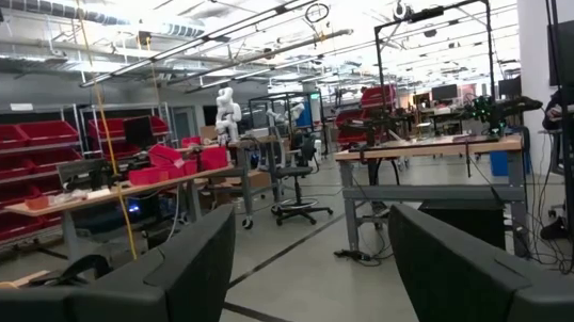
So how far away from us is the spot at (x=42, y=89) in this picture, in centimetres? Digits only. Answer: 413.2
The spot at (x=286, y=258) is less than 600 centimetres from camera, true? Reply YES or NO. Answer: YES
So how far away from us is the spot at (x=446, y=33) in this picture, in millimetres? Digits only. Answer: 3882
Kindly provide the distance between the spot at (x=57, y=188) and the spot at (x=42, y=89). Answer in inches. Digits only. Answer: 57.6
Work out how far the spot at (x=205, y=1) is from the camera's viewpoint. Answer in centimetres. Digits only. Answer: 420.2
